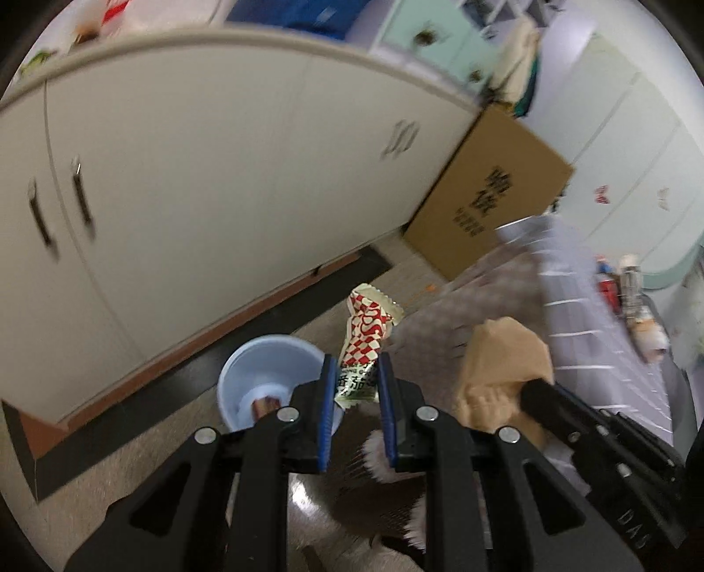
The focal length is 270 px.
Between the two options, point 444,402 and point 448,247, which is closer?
point 444,402

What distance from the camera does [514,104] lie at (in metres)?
0.859

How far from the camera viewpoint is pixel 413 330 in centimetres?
40.3

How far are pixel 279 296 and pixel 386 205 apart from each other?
51.5 cm

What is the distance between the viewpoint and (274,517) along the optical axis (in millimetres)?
41

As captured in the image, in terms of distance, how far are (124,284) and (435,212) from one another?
48.10 inches

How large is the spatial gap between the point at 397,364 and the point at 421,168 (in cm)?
77.8

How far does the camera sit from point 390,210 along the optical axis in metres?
1.051

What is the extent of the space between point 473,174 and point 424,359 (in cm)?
94.1

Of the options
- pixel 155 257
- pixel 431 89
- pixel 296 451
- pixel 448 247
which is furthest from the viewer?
pixel 448 247

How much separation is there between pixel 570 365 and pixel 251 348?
20.83 inches

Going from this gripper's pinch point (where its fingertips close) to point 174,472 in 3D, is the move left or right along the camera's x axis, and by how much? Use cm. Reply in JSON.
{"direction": "left", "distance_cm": 5.0}

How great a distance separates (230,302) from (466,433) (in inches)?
29.06

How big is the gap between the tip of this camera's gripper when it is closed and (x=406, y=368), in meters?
0.342

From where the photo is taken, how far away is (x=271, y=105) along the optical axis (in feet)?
1.085

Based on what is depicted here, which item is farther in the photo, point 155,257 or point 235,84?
point 155,257

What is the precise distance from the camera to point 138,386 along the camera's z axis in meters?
0.555

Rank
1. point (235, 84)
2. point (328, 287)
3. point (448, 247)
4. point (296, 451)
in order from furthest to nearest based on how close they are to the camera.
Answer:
point (448, 247), point (328, 287), point (235, 84), point (296, 451)

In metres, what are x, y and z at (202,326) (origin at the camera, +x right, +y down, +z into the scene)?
(-0.426, 0.089, 0.666)

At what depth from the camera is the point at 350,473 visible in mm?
649

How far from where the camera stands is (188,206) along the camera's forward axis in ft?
1.213

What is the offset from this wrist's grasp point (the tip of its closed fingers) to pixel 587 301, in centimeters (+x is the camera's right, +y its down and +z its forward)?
(22.8, -2.8, 6.1)

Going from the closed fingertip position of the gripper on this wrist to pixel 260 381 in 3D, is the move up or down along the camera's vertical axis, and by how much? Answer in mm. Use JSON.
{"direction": "down", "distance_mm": 199}

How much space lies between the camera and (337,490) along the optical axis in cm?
60.7

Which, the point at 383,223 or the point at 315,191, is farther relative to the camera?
the point at 383,223

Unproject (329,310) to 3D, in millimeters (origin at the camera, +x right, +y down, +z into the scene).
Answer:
(-90, 58, 969)

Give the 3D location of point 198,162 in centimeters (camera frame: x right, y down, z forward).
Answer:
(-23.5, -19.8, 32.1)
